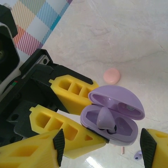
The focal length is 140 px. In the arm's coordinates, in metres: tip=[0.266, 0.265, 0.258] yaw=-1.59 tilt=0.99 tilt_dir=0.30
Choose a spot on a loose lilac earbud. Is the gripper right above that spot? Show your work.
Loose lilac earbud: at (138, 155)
Going straight down, the gripper lands at: (110, 138)
Offset right in the picture ~ -0.030 m (measured in the arm's xy plane; from this camera angle, the point appears right of the landing spot)
Offset up in the picture ~ -0.018 m
Picture right, in the arm's axes = (cos(yaw), sin(yaw)) = (cos(-1.59), sin(-1.59)) = (-0.019, -1.000)
Picture up, in the arm's axes = (-sin(yaw), cos(yaw)) = (1.000, -0.019)
Move = offset right * picture right + offset up * picture up = -0.030 * (-0.019, -1.000) + (-0.018) * (1.000, -0.019) = (-0.017, 0.030) m
New position = tip + move = (0.266, 0.265) + (-0.017, 0.030) = (0.249, 0.295) m
Length of the move = sqrt((-0.017)**2 + 0.030**2) = 0.034 m
Lined up (within 0.02 m)? 0.034 >= 0.02, so no
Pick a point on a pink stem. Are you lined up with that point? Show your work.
Pink stem: at (122, 151)
Going straight down, the gripper lands at: (110, 138)
Offset right in the picture ~ -0.065 m (measured in the arm's xy plane; from this camera angle, the point appears right of the landing spot)
Offset up in the picture ~ -0.008 m
Picture right, in the arm's axes = (cos(yaw), sin(yaw)) = (cos(-1.59), sin(-1.59)) = (-0.019, -1.000)
Picture up, in the arm's axes = (-sin(yaw), cos(yaw)) = (1.000, -0.019)
Move = offset right * picture right + offset up * picture up = -0.065 * (-0.019, -1.000) + (-0.008) * (1.000, -0.019) = (-0.007, 0.065) m
New position = tip + move = (0.266, 0.265) + (-0.007, 0.065) = (0.259, 0.330) m
Length of the move = sqrt((-0.007)**2 + 0.065**2) = 0.065 m
Lined up (within 0.02 m)? 0.065 >= 0.02, so no
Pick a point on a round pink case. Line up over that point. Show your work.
Round pink case: at (112, 75)
Going straight down, the gripper lands at: (110, 138)
Offset right in the picture ~ -0.073 m
Offset up in the picture ~ 0.181 m
Picture right, in the arm's axes = (cos(yaw), sin(yaw)) = (cos(-1.59), sin(-1.59)) = (-0.019, -1.000)
Picture up, in the arm's axes = (-sin(yaw), cos(yaw)) = (1.000, -0.019)
Move = offset right * picture right + offset up * picture up = -0.073 * (-0.019, -1.000) + 0.181 * (1.000, -0.019) = (0.182, 0.070) m
New position = tip + move = (0.266, 0.265) + (0.182, 0.070) = (0.448, 0.335) m
Length of the move = sqrt(0.182**2 + 0.070**2) = 0.195 m
Lined up to begin with (within 0.02 m)? 0.195 >= 0.02, so no
